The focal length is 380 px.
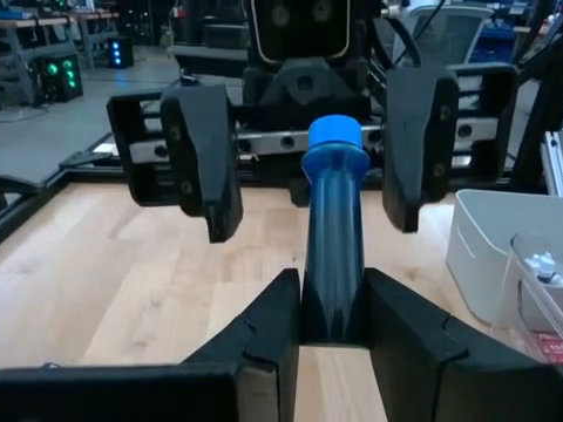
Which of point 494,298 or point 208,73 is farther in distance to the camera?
point 208,73

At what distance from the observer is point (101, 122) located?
12.462 feet

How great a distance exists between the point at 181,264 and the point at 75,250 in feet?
0.409

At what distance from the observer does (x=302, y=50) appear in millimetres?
183

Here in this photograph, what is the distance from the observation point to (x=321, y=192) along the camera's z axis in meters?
0.108

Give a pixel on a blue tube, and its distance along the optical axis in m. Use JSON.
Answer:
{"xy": [333, 223], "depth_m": 0.101}

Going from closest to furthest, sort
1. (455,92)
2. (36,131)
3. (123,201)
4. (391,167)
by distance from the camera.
(391,167) < (455,92) < (123,201) < (36,131)

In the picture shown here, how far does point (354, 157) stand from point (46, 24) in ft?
17.170

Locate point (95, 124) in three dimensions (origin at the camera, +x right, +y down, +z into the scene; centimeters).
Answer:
(-179.4, -83.3, 371.5)

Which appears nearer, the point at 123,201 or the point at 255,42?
the point at 255,42

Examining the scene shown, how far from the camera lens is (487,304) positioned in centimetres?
33.4

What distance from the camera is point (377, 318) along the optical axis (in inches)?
3.41

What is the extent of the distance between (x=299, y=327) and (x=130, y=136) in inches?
5.33

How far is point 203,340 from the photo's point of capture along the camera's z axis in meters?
0.324

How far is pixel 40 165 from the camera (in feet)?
9.150

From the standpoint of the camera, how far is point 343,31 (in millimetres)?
178

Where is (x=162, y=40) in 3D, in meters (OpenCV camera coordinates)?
(-1.697, -2.437, 5.473)

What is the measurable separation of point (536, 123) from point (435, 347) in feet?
2.093
